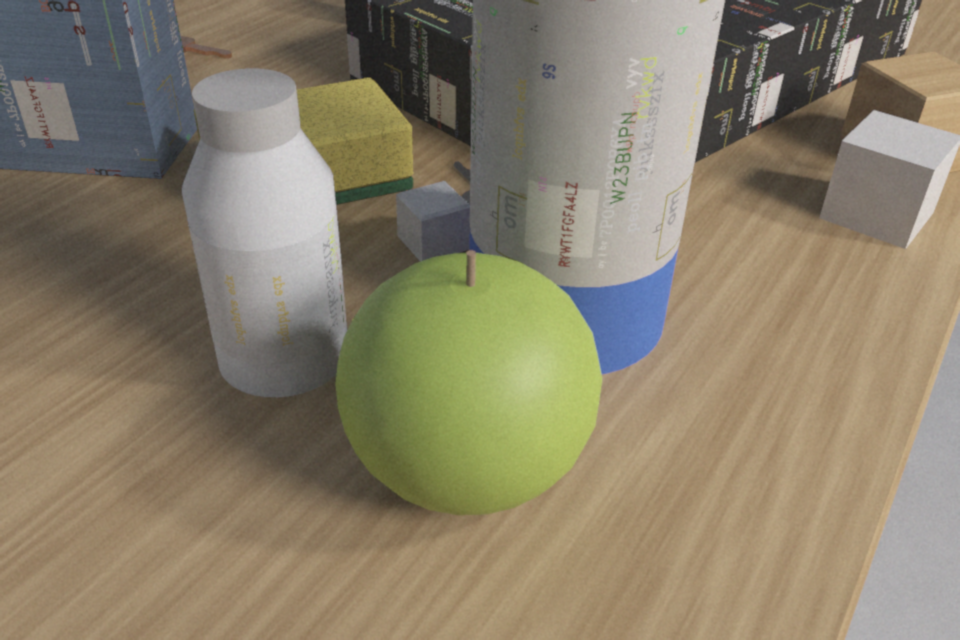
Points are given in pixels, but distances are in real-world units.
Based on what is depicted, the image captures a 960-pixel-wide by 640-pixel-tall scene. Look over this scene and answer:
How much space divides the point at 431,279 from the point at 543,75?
0.067m

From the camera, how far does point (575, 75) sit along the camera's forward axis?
257 mm

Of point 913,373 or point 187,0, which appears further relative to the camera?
point 187,0

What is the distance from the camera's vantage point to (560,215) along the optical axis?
286 millimetres

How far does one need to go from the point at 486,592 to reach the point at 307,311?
10.7 centimetres

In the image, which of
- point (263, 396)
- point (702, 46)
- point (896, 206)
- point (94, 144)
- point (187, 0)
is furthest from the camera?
point (187, 0)

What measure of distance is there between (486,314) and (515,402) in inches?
0.97

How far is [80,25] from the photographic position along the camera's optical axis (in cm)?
38.5

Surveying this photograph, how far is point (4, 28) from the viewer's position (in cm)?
38.9

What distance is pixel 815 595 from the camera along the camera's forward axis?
0.841 ft

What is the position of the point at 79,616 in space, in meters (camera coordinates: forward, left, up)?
(0.246, 0.108, -0.080)

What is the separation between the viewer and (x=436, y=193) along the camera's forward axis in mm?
379

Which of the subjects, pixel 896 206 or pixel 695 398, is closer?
pixel 695 398

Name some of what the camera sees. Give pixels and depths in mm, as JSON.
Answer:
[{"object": "block", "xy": [433, 221], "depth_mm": 368}, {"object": "bottle", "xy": [264, 236], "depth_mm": 274}]

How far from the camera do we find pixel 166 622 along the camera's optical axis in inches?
9.67

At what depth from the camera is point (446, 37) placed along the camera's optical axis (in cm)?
43.9

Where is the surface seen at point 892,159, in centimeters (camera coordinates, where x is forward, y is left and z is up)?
(38.0, -17.2, 6.7)

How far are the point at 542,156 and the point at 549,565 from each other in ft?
0.397
